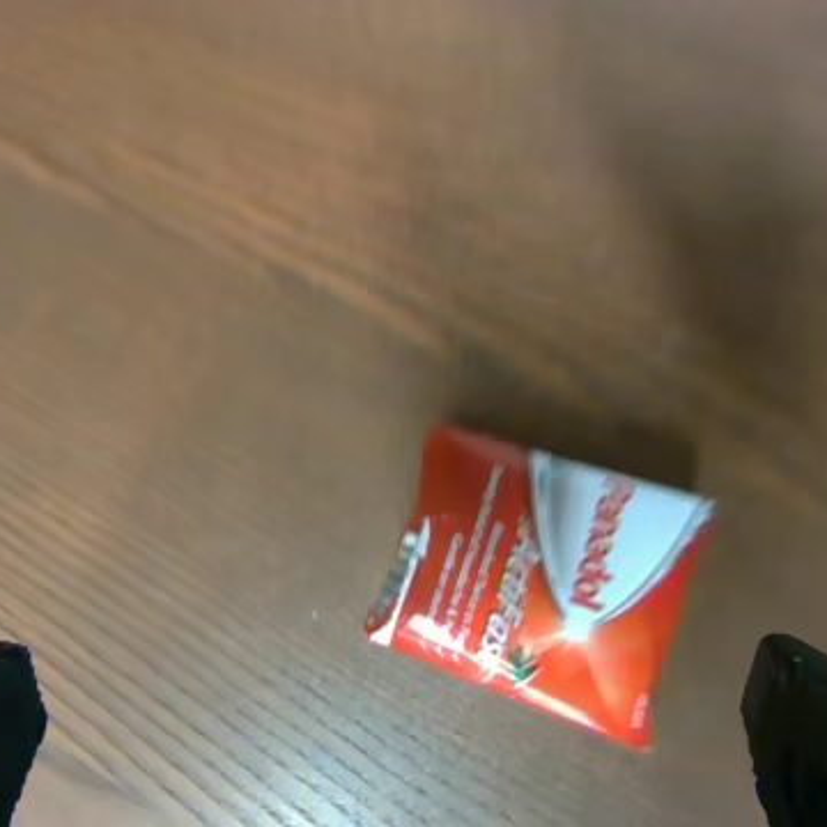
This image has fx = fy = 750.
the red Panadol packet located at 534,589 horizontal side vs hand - Right.
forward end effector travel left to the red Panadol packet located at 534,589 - 95 millimetres.
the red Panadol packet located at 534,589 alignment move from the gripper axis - Right 45 millimetres, down 63 millimetres.
